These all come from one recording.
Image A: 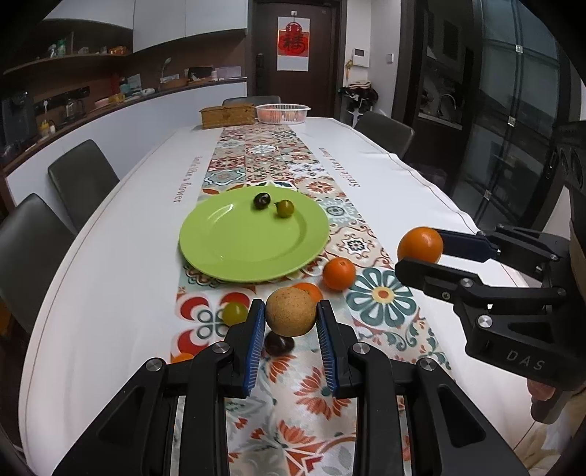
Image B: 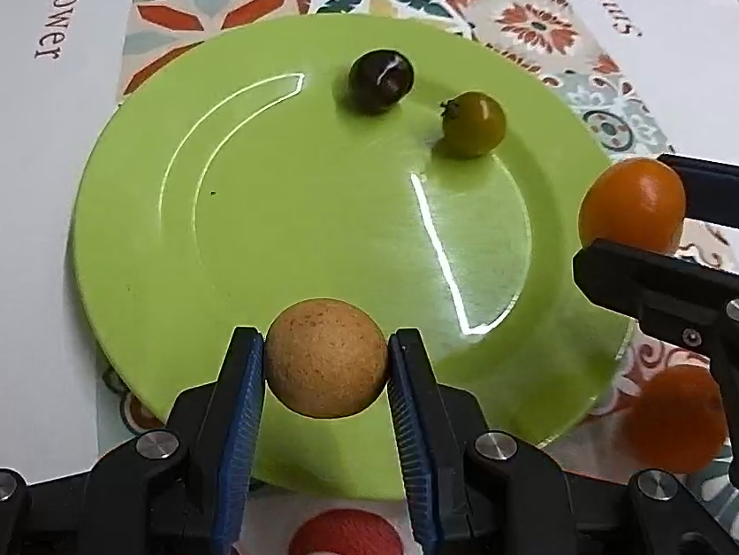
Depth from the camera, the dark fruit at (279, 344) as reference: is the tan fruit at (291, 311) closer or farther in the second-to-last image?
closer
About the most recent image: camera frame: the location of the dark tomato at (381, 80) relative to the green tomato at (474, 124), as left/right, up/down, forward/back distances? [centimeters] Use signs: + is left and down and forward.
3.8, -2.1, 1.2
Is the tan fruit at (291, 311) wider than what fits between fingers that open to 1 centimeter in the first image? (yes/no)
yes
